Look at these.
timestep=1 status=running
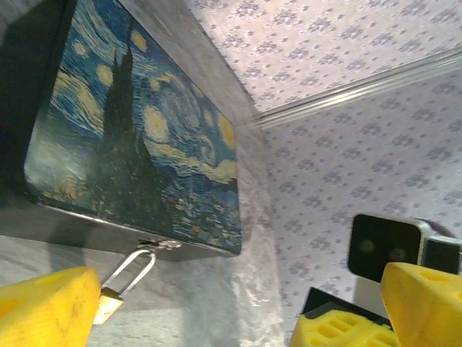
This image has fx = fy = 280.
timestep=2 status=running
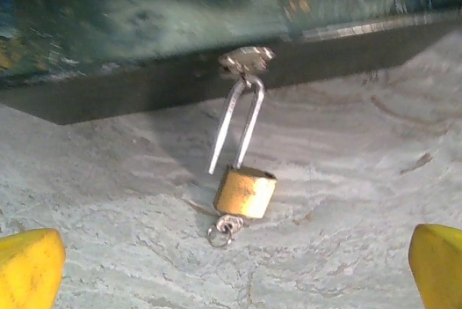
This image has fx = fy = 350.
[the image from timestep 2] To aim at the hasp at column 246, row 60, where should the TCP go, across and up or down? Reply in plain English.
Aligning the claw with the hasp at column 246, row 60 in the end effector's frame takes 0.2 inches to the right and 1.2 inches up.
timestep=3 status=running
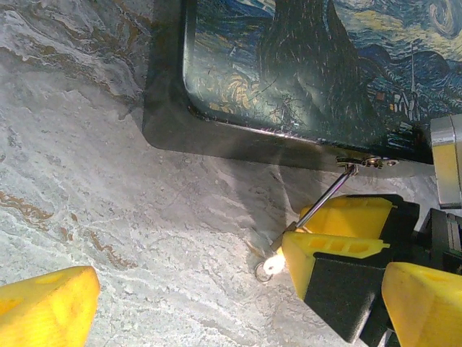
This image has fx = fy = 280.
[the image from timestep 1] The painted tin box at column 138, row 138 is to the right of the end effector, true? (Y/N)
N.
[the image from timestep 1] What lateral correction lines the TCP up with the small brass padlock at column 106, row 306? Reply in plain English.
Seen from the wrist camera, the small brass padlock at column 106, row 306 is offset from the fingertips by 4.1 inches to the left.
